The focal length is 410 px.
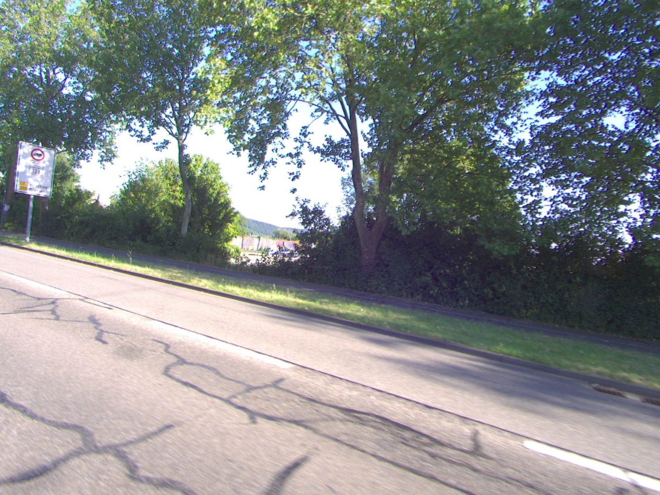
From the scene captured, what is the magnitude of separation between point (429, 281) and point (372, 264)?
2.81 metres

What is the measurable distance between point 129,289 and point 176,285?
1975 millimetres

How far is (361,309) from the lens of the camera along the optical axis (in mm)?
11412

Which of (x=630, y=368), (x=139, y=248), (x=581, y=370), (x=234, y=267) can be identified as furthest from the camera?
(x=139, y=248)

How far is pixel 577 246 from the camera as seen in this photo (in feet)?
49.2

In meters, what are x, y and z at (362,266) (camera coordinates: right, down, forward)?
(1.47, 0.84, 18.29)

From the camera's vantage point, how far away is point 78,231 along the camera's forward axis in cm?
2747

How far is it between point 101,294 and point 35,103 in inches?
888

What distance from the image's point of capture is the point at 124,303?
8585 mm

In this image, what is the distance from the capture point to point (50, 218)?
28255 mm

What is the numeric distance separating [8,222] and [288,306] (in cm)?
3019

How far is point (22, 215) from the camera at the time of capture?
31.5 m

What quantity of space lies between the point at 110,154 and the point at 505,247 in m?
32.3

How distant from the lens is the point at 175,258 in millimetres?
22859

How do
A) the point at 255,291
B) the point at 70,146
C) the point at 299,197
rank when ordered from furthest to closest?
the point at 70,146
the point at 299,197
the point at 255,291

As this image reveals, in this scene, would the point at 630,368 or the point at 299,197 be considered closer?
the point at 630,368

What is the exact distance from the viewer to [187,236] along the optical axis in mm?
23482

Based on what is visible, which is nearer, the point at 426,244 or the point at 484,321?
the point at 484,321

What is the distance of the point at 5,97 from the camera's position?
25882 millimetres

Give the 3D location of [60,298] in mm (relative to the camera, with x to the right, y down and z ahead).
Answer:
(-5332, 978, 8366)

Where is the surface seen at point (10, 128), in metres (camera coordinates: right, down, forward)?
(-17.55, -6.28, 23.60)

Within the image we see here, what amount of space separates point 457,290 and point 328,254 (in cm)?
634

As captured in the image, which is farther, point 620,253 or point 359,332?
point 620,253
